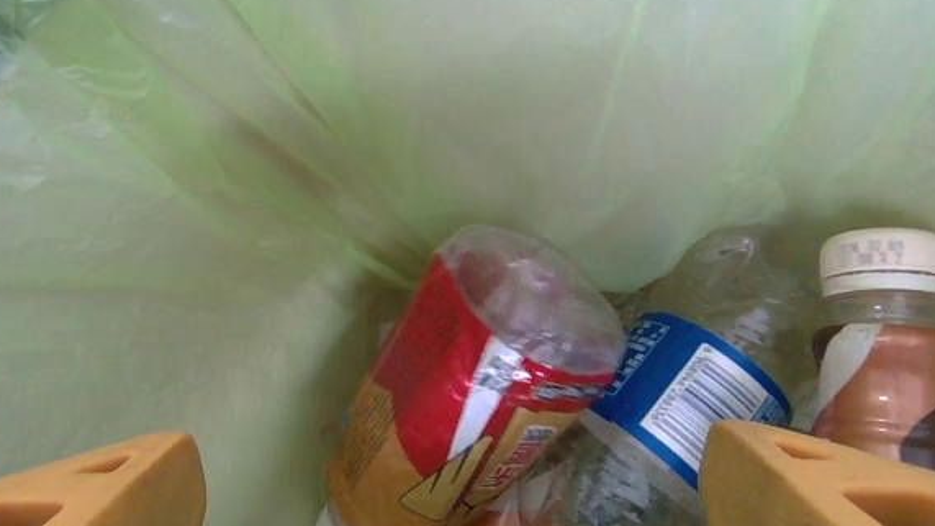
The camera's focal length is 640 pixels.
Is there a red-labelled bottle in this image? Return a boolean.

true

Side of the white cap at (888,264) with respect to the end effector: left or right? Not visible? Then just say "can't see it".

From what I can see, right.

